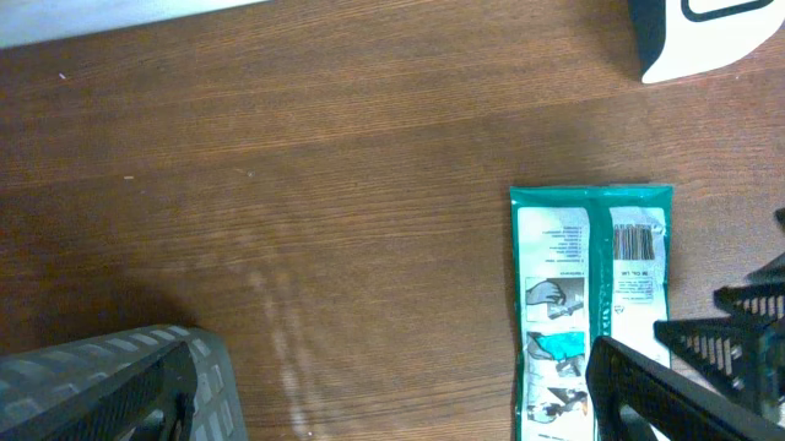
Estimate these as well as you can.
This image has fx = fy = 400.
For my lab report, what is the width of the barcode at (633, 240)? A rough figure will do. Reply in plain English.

To grasp the barcode at (633, 240), the gripper must open about 0.03 m.

